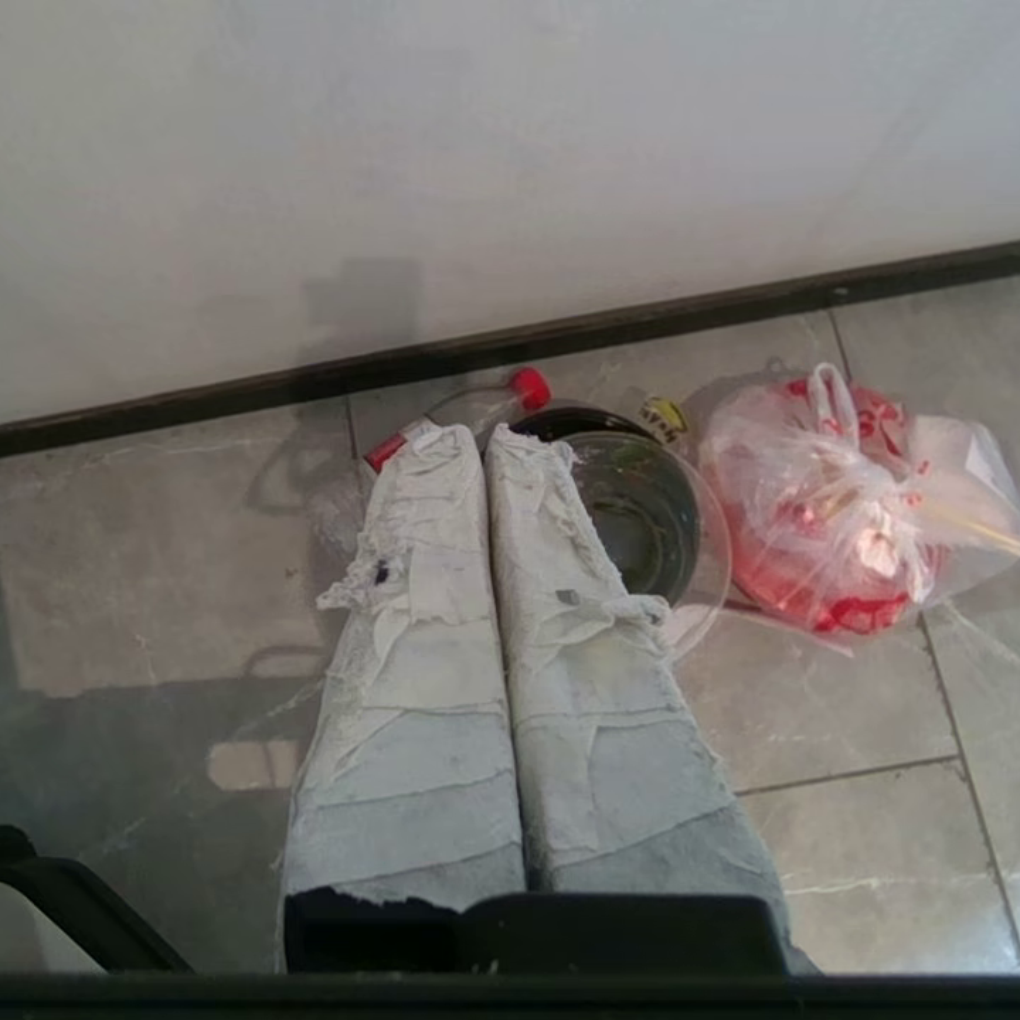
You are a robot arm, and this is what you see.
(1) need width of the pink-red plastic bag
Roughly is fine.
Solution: 7 inches
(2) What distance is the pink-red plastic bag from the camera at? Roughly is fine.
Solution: 24 inches
